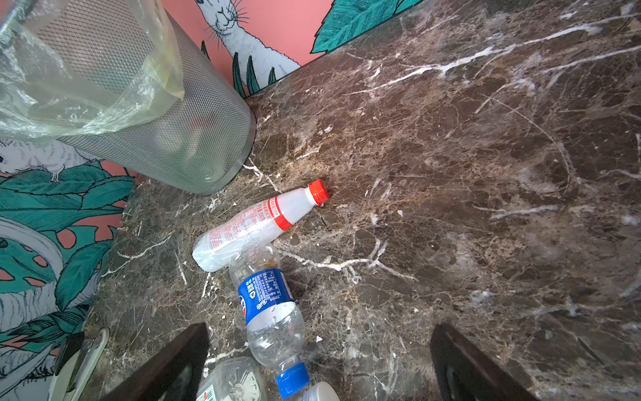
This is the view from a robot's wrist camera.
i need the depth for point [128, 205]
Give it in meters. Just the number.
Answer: 0.640
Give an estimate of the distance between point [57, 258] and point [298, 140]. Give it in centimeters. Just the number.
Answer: 67.2
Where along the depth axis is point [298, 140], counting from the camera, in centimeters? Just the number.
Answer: 38.4
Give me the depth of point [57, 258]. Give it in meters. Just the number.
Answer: 0.553
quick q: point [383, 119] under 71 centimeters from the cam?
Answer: yes
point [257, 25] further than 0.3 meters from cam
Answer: yes
